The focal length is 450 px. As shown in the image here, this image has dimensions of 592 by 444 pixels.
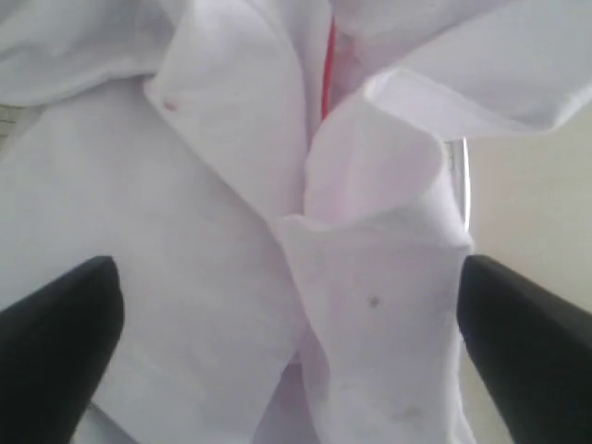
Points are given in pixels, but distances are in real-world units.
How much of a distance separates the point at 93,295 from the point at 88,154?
0.10 meters

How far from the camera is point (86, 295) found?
0.10 meters

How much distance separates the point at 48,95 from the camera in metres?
0.19

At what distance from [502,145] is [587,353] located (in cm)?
24.8

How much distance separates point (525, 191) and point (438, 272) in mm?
216

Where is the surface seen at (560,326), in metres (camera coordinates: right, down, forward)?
(0.047, 0.022, 0.081)

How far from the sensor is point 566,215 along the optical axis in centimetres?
30.0

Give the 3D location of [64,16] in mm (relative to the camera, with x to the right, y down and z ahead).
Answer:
(-89, -72, 178)

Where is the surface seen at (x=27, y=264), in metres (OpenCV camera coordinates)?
(-0.102, 0.024, 0.176)

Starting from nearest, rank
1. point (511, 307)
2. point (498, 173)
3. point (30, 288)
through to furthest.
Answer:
point (511, 307)
point (30, 288)
point (498, 173)

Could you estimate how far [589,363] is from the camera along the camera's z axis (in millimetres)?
69

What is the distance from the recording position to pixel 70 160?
0.19 meters

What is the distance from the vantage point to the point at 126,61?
0.19m

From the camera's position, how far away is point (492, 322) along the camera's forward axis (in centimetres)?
9.5

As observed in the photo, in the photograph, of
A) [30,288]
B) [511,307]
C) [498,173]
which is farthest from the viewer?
[498,173]

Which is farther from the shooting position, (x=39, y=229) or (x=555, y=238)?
(x=555, y=238)

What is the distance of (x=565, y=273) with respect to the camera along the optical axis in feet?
0.98

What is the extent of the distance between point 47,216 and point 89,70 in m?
0.06

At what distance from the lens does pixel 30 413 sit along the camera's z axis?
0.08m

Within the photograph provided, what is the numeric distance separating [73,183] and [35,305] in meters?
0.10

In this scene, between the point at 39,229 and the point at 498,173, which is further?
the point at 498,173

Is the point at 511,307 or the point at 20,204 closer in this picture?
the point at 511,307

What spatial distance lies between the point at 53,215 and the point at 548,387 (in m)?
0.17
